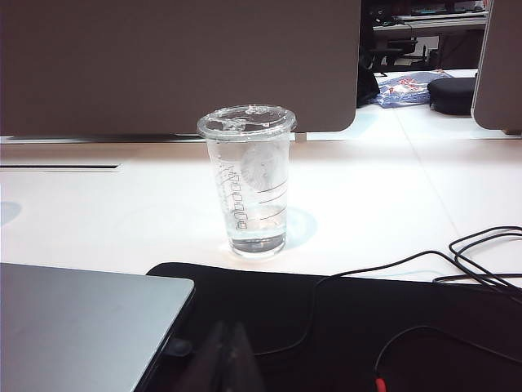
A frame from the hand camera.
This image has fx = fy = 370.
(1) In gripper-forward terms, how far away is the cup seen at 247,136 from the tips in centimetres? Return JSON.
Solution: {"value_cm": 24.3}
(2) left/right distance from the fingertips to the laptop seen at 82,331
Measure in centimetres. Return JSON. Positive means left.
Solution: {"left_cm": 13.7}
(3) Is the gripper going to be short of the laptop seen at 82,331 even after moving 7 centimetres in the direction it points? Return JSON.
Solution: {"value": true}
